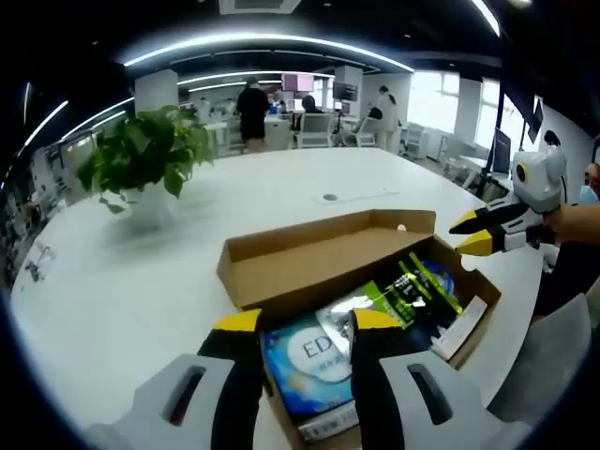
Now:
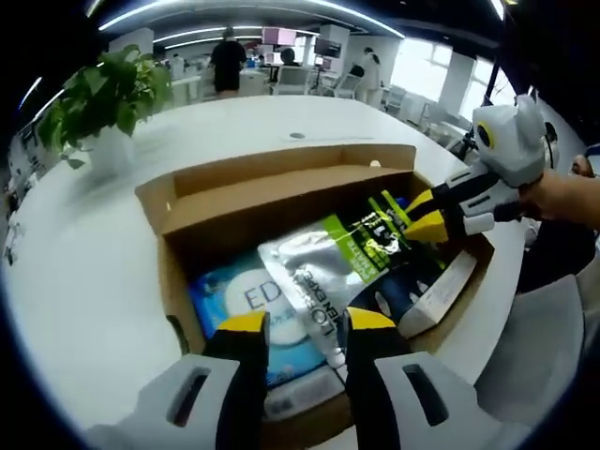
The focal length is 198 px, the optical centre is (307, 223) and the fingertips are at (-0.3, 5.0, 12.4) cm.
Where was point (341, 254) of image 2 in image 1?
[378, 312]
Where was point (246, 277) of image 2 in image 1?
[303, 333]
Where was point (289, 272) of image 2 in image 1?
[338, 328]
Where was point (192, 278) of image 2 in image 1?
[261, 336]
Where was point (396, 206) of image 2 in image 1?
[421, 266]
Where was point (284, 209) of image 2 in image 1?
[333, 279]
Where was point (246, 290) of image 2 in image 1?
[304, 343]
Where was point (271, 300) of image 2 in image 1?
[324, 350]
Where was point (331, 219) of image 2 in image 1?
[369, 285]
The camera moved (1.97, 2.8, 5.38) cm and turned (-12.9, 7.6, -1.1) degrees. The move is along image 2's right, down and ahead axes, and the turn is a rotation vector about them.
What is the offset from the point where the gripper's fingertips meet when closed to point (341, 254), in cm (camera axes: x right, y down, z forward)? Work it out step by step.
In image 1: (378, 312)
Lens distortion: too large to triangulate
Estimated depth ≈ 17.3 cm
Right of the camera ≈ 3.1 cm
Down from the camera ≈ 2.8 cm
Offset = (right, down, depth) − fingertips = (3.1, 2.8, 17.3) − (-0.3, 5.0, 12.4) = (3.4, -2.2, 4.9) cm
Between the fingers? no
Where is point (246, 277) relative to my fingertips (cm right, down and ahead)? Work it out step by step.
In image 1: (303, 333)
Lens distortion: too large to triangulate
Estimated depth ≈ 15.9 cm
Right of the camera ≈ -5.2 cm
Down from the camera ≈ 4.6 cm
Offset = (right, down, depth) − fingertips = (-5.2, 4.6, 15.9) − (-0.3, 5.0, 12.4) = (-4.9, -0.4, 3.5) cm
Between the fingers? no
